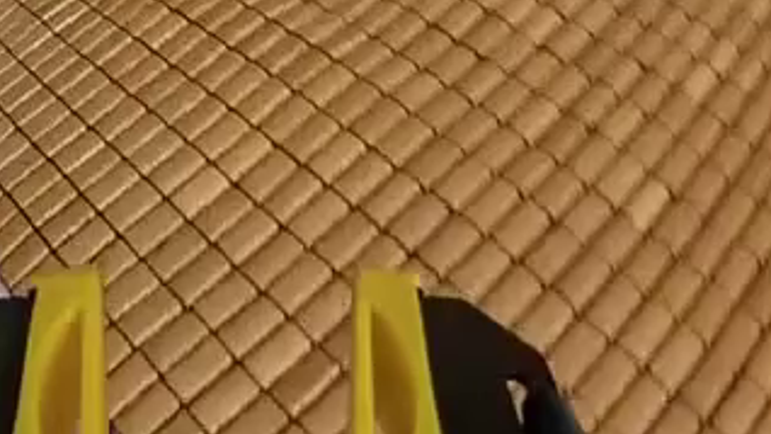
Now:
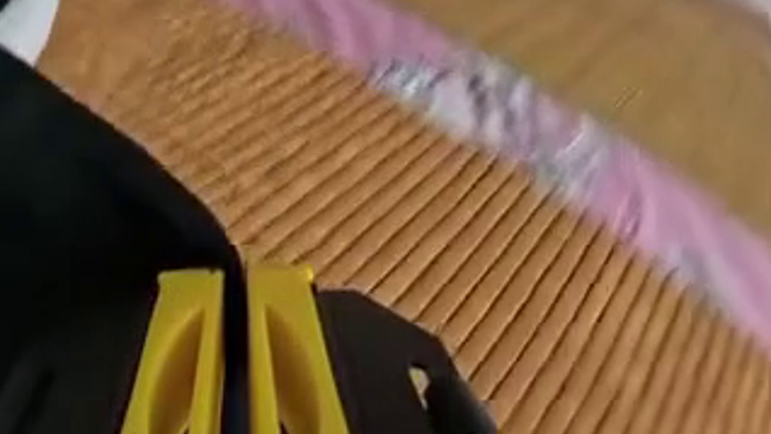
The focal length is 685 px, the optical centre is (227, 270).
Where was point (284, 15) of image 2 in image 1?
out of view
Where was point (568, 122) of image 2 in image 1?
out of view
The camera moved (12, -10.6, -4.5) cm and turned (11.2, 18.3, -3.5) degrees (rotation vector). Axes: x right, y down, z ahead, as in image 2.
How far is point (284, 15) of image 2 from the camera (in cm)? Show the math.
Same point in image 1: out of view, so can't triangulate
Estimated depth ≈ 92.4 cm
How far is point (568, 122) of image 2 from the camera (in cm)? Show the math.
Same point in image 1: out of view, so can't triangulate
Estimated depth ≈ 82.3 cm
